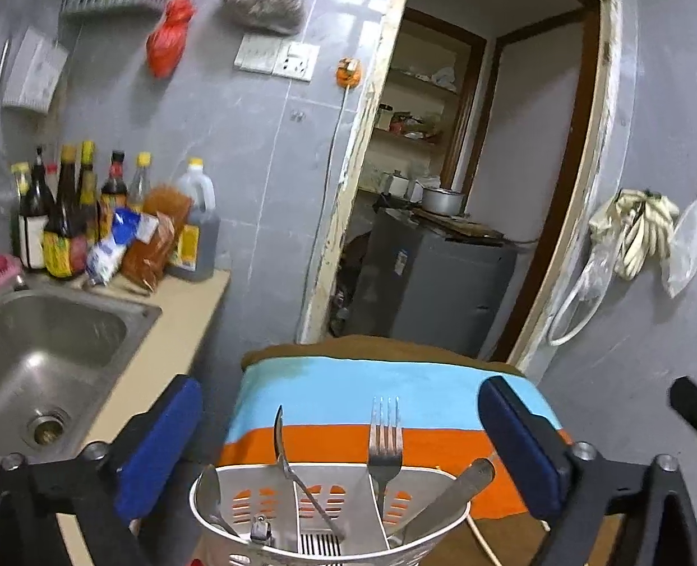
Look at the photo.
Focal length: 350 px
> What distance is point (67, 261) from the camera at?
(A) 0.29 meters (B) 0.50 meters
(B) 0.50 meters
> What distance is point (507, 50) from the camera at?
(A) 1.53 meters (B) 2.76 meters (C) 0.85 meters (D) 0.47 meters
(A) 1.53 meters
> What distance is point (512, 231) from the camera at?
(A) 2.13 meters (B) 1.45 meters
(B) 1.45 meters
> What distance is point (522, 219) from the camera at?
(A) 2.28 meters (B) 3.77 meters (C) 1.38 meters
(C) 1.38 meters
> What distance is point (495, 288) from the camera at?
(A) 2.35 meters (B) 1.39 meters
(B) 1.39 meters
